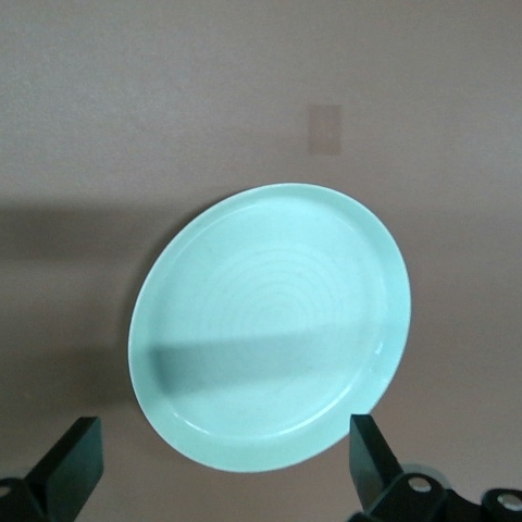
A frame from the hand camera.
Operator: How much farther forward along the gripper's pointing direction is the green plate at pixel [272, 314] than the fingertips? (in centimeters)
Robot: About 10.6 centimeters.
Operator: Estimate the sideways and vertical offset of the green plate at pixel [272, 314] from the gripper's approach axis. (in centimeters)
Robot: 2.3 centimeters right and 2.2 centimeters up.
